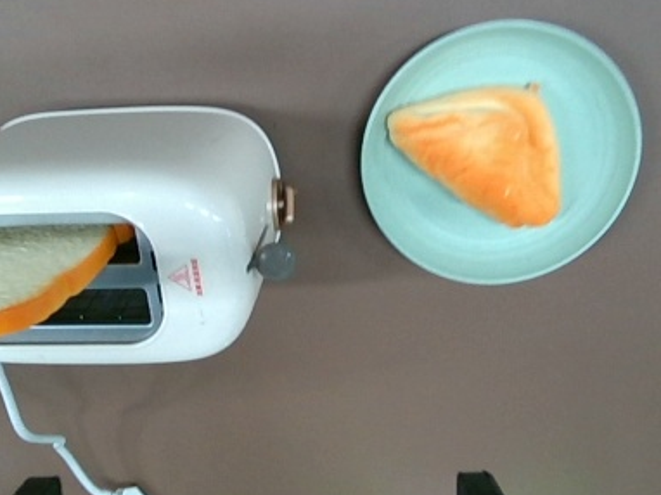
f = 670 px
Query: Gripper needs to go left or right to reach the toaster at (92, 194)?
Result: left
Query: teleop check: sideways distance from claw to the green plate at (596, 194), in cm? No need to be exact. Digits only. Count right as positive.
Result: +23
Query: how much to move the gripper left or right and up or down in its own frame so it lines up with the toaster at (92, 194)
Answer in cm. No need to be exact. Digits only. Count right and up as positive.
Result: [-11, +5]
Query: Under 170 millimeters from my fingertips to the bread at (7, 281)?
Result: no
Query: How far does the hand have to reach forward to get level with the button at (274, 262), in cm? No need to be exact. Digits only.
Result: 25
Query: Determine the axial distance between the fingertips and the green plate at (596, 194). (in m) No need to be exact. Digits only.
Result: 0.36
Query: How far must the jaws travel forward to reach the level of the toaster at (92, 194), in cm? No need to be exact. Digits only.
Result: 23
